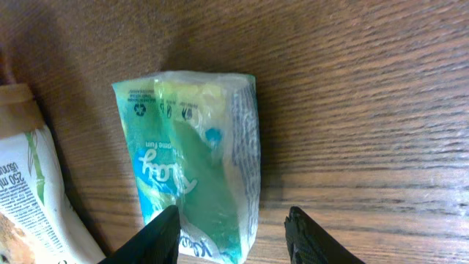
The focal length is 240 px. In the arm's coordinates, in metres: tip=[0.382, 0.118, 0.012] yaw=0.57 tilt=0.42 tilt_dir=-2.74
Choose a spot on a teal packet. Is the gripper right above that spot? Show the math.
Teal packet: at (187, 110)
Going straight down, the gripper lands at: (231, 218)
Gap right in the picture ≈ -0.013 m
Gap up in the picture ≈ 0.045 m
Picture right, in the arm's axes = (cos(yaw), sin(yaw)) = (cos(0.57), sin(0.57)) = (0.842, 0.540)
Picture up, in the arm's axes = (-sin(yaw), cos(yaw)) = (-0.540, 0.842)
Move = gap right * picture right + gap up * picture up = -0.013 * (0.842, 0.540) + 0.045 * (-0.540, 0.842) = (-0.035, 0.031) m
Goal = tip + move = (0.382, 0.118) + (-0.035, 0.031) = (0.347, 0.149) m
Length of the move = sqrt((-0.035)^2 + 0.031^2) = 0.047 m
Lined up (within 0.02 m)? 0.047 >= 0.02, so no
